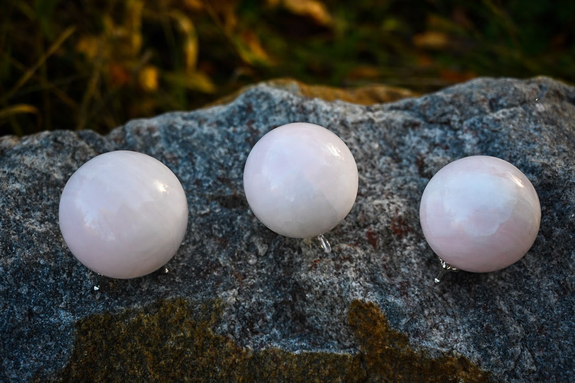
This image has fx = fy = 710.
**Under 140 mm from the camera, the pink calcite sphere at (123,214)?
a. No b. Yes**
a

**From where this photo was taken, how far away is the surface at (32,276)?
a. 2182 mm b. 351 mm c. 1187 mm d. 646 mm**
b

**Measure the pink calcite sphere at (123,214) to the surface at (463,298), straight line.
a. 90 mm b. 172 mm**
b

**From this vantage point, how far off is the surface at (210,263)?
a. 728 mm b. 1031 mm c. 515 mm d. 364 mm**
d

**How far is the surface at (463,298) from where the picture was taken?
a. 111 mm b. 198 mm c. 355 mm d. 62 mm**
c

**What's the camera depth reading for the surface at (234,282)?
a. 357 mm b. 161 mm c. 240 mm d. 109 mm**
a

